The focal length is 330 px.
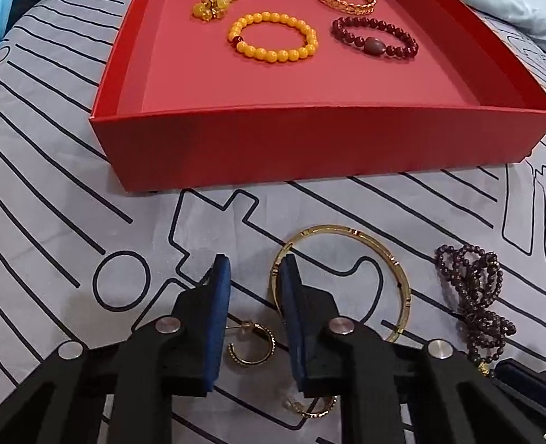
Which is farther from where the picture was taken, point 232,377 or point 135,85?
point 135,85

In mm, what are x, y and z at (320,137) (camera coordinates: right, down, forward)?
(19, -33, 123)

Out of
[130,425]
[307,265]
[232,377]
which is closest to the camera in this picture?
[130,425]

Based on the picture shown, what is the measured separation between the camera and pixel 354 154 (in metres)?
0.139

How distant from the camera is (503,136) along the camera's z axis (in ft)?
0.467

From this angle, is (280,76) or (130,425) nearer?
(130,425)

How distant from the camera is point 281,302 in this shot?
122 mm

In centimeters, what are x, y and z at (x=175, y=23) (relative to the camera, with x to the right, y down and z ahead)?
(-7.3, -14.9, 20.5)

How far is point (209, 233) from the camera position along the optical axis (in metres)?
0.138

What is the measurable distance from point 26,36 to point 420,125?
314 millimetres

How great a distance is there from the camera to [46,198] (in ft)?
0.440

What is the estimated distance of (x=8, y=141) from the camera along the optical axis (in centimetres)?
14.4

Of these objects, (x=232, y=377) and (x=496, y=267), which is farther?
(x=496, y=267)

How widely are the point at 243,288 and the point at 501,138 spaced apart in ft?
0.511

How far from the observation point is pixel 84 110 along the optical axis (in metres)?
0.161

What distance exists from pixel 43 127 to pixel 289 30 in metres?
0.184

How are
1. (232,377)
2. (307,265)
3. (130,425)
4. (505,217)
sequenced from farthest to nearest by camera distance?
1. (505,217)
2. (307,265)
3. (232,377)
4. (130,425)

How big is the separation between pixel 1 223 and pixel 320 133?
0.528 ft

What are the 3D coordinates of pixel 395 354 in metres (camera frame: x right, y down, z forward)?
(0.033, 0.036, 0.078)

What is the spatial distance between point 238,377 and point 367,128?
0.357 ft

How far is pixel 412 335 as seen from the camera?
12.7 centimetres

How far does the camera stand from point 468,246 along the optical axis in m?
0.145

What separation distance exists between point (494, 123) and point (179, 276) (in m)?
0.164
